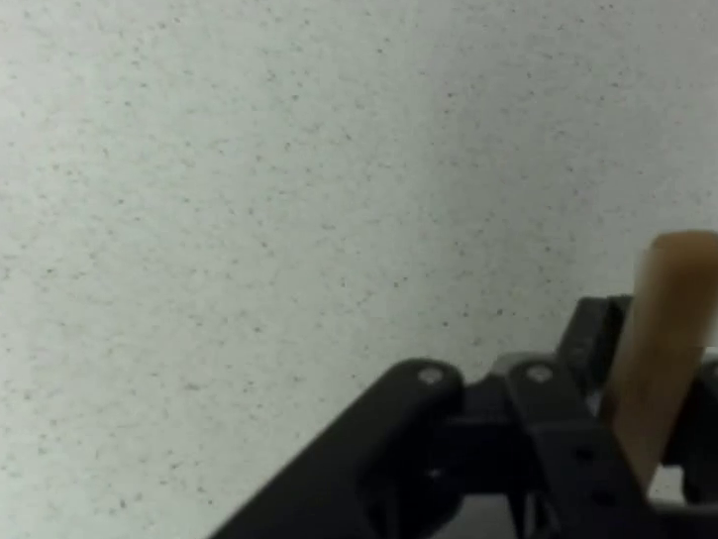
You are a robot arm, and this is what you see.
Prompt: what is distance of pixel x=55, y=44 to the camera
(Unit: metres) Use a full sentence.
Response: Relative to the camera, pixel x=55, y=44 sits at a depth of 0.297 metres.

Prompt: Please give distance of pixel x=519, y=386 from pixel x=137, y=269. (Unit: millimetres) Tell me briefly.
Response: distance from pixel x=519, y=386 to pixel x=137, y=269 is roughly 213 millimetres

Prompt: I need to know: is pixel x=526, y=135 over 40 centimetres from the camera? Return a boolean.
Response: False

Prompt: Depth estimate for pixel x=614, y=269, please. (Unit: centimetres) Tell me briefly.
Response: Along the camera's viewing axis, pixel x=614, y=269 is 35.4 centimetres out.

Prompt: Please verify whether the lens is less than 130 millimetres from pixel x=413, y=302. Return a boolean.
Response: False

